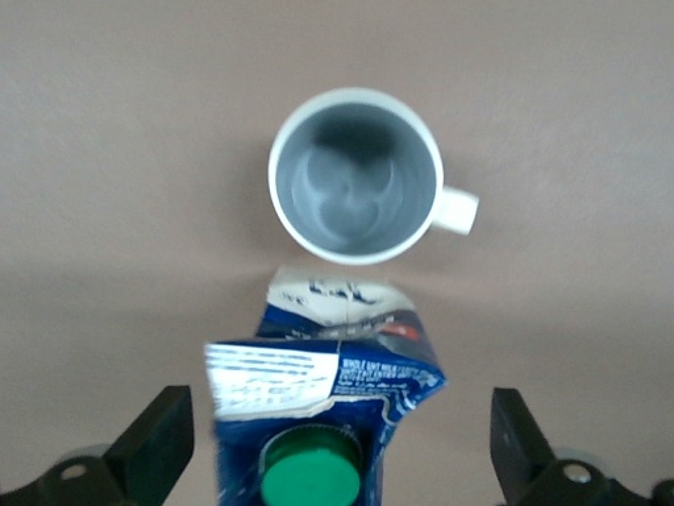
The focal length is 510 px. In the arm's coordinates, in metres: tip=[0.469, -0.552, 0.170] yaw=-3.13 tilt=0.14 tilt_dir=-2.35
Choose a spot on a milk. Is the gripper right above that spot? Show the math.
Milk: at (324, 413)
Spot straight below the gripper: (341, 419)
Gap right in the image: about -0.005 m
Gap up in the image: about 0.002 m
Image right, in the arm's axes = (cos(yaw), sin(yaw)) = (cos(-3.13), sin(-3.13)) = (-1.000, -0.012)
Image up, in the arm's axes = (-sin(yaw), cos(yaw)) = (0.012, -1.000)
Move = gap right * image right + gap up * image up = -0.005 * (-1.000, -0.012) + 0.002 * (0.012, -1.000) = (0.005, -0.002) m
New position = tip + move = (0.469, -0.552) + (0.005, -0.002) = (0.474, -0.554) m
Length of the move = sqrt(0.005^2 + (-0.002)^2) = 0.005 m
Lined up (within 0.02 m)? 0.005 < 0.02, so yes
